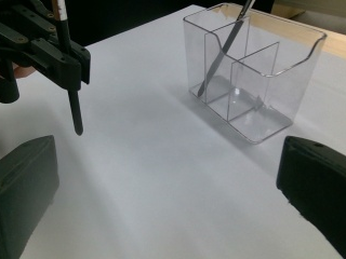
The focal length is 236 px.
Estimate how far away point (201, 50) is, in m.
0.254
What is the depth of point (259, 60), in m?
0.231
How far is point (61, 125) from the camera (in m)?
0.329
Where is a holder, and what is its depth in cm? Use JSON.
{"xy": [253, 70], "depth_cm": 19.8}
